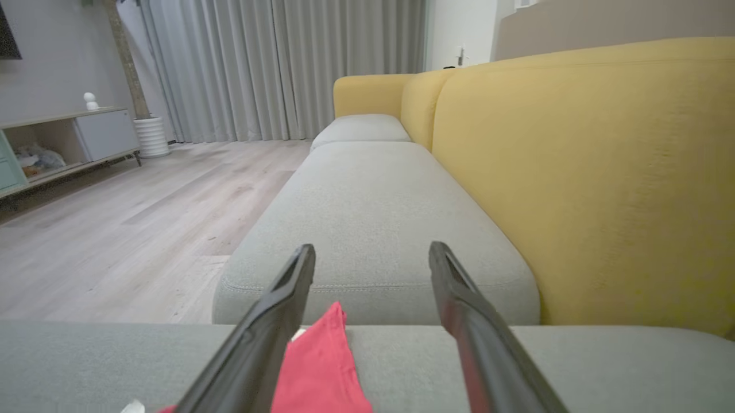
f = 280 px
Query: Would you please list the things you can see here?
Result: Sofa, red cloth, curtains, cabinet, potted plant, gripper fingers
Query: Who is nearer to the camera, the surface at (126, 28) or the yellow sofa backrest seen at (603, 171)?
Result: The yellow sofa backrest seen at (603, 171)
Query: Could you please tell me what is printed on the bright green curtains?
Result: The curtains are actually grey rather than bright green, and they look plain.
Query: is the point seen at (322, 367) more distant from the lens than the surface at (520, 135)
Result: Nope
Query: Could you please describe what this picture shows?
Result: A gripper is held over a grey and yellow sofa with a red cloth on it, in a room with a wooden-look floor, long grey curtains, a low cabinet and a potted plant.
